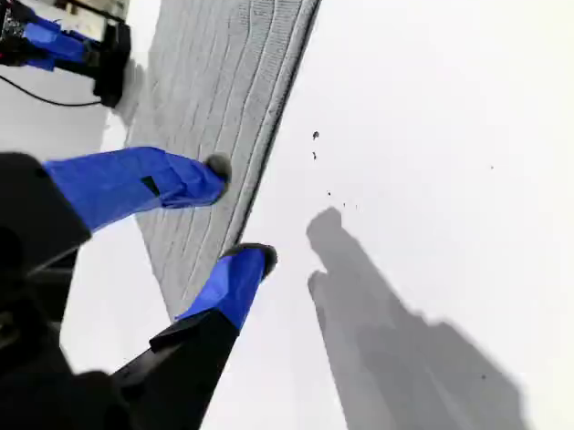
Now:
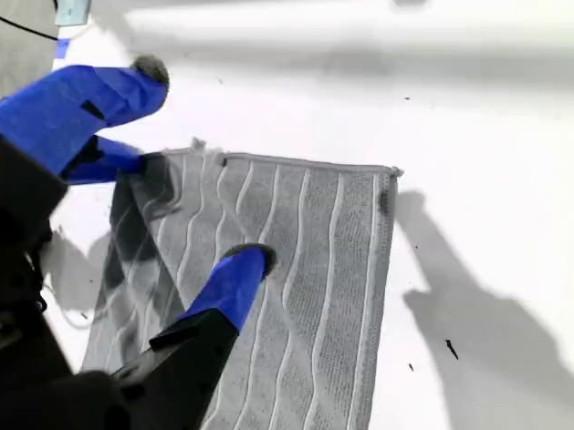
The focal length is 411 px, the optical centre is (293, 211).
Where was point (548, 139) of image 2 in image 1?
out of view
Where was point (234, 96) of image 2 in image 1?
out of view
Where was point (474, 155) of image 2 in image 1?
out of view
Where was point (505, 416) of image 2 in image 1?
out of view
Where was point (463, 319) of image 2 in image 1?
out of view
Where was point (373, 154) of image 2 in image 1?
out of view
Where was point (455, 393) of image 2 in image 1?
out of view
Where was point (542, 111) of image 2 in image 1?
out of view
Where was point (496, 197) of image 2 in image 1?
out of view
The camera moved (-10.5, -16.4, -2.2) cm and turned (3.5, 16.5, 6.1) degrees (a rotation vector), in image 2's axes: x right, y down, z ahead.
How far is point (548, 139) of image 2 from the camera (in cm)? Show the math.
In image 1: out of view, so can't triangulate
Depth by eye ≈ 16.2 cm
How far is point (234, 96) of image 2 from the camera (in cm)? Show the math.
In image 1: out of view, so can't triangulate
Depth by eye ≈ 27.5 cm
